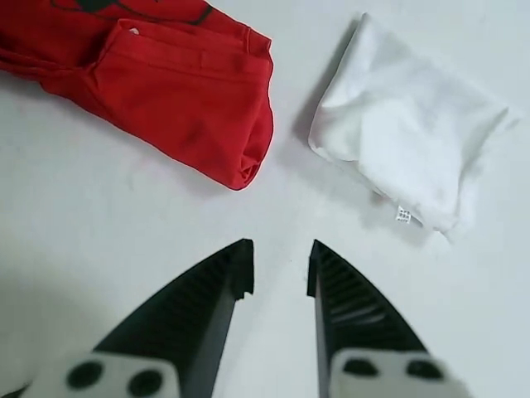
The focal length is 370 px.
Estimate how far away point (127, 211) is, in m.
0.268
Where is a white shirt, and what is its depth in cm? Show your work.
Pixel: (410, 125)
Opposite edges: (332, 79), (475, 171)
Span in pixels = √((475 − 332)² + (171 − 79)²) = 170 px
Real span ≈ 15.5 cm
Distance from the camera = focal length × real span ÷ span in pixels = 370 × 15.5 ÷ 170 = 33.7 cm
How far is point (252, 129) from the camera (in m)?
0.270
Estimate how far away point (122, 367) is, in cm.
7.4
